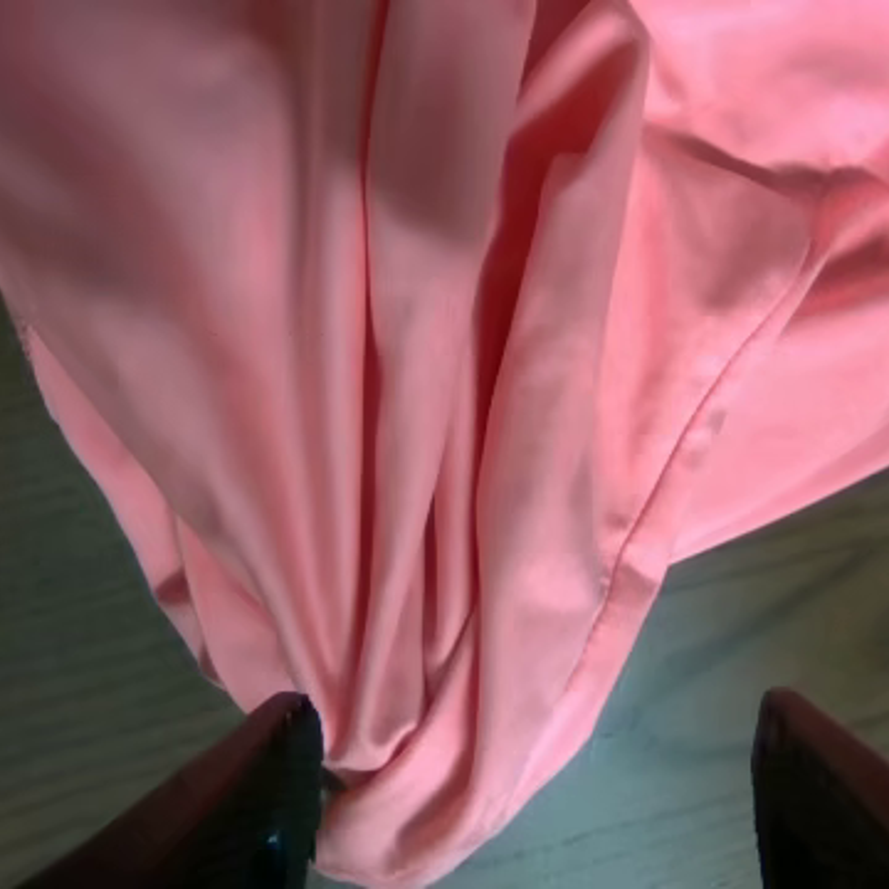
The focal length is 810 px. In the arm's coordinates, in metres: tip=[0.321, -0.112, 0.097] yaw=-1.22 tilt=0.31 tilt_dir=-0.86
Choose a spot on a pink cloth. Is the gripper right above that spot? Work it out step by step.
Pink cloth: at (500, 282)
Going straight down, the gripper lands at: (419, 514)
Offset right in the image ≈ 0.021 m
Offset up in the image ≈ 0.040 m
Image right, in the arm's axes = (cos(yaw), sin(yaw)) = (cos(-1.22), sin(-1.22)) = (0.344, -0.939)
Image up, in the arm's axes = (-sin(yaw), cos(yaw)) = (0.939, 0.344)
Move = offset right × image right + offset up × image up = 0.021 × (0.344, -0.939) + 0.040 × (0.939, 0.344) = (0.045, -0.006) m
New position = tip + move = (0.321, -0.112) + (0.045, -0.006) = (0.366, -0.118) m
Length of the move = √(0.045² + (-0.006)²) = 0.045 m
Lined up (within 0.02 m)? 0.045 ≥ 0.02, so no
